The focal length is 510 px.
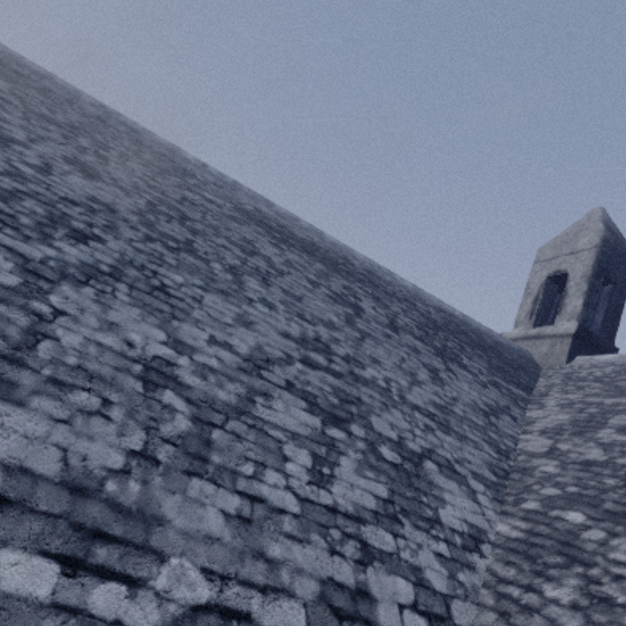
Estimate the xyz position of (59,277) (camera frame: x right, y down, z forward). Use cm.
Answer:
(-222, -31, 422)

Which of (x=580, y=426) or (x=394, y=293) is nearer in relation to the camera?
(x=580, y=426)

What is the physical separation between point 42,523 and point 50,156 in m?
4.91

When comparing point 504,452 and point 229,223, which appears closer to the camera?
point 504,452

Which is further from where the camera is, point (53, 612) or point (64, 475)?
point (64, 475)

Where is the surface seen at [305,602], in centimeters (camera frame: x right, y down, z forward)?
(-5, 190, 321)

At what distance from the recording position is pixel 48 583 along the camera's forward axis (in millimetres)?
2339

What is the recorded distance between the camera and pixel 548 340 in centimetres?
1163

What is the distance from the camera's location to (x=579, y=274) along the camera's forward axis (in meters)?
12.0

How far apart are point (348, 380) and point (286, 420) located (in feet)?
4.74

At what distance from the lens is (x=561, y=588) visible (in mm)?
4171

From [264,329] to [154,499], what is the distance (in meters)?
2.77

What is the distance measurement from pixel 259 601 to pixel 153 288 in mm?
3088

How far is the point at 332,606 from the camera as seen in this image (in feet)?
10.9

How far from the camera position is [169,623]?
8.41ft

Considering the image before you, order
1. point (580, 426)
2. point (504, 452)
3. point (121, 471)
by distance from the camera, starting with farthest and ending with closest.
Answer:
1. point (580, 426)
2. point (504, 452)
3. point (121, 471)

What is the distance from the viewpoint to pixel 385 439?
5.37 meters

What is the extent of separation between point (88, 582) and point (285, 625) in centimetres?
125

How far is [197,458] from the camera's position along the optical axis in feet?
11.8

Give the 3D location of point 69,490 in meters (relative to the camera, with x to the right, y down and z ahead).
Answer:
(-1.45, 1.05, 2.79)

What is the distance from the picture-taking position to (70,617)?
2288 mm

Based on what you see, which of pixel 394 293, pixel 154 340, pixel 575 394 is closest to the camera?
pixel 154 340

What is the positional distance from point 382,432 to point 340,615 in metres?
2.31
